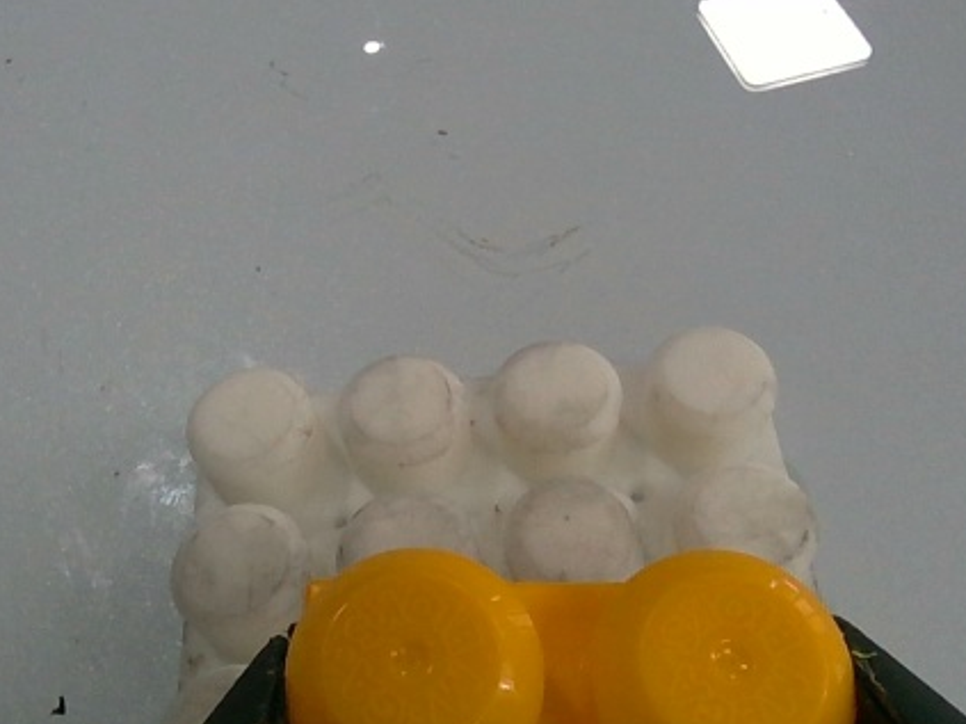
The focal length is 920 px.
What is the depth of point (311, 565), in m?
0.179
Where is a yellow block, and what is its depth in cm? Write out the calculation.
Pixel: (663, 711)
Opposite edges: (288, 702), (852, 702)
Apparent size = 852 - 288 = 564 px
Real size ≈ 5.1 cm
Distance from the camera = focal length * real size / apparent size = 920 * 5.1 / 564 = 8.3 cm
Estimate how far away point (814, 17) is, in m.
0.281
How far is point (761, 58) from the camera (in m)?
0.273
